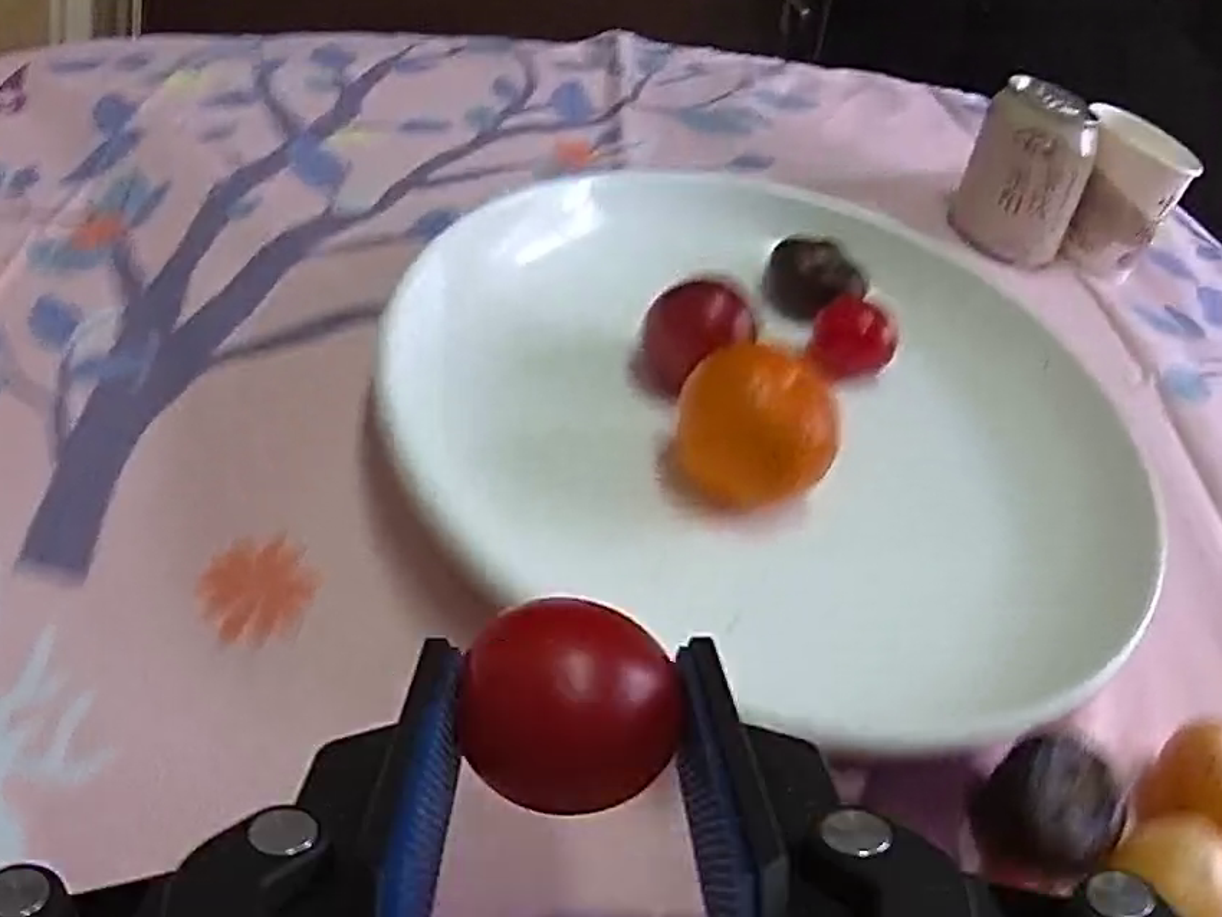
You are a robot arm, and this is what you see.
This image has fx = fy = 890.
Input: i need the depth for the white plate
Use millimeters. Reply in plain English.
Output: Around 252 millimetres.
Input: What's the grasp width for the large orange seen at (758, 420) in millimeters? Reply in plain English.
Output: About 46 millimetres.
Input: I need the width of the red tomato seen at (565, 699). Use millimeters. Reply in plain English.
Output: Close to 28 millimetres.
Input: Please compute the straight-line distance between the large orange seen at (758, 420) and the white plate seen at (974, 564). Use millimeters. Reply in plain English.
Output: It comes to 89 millimetres.
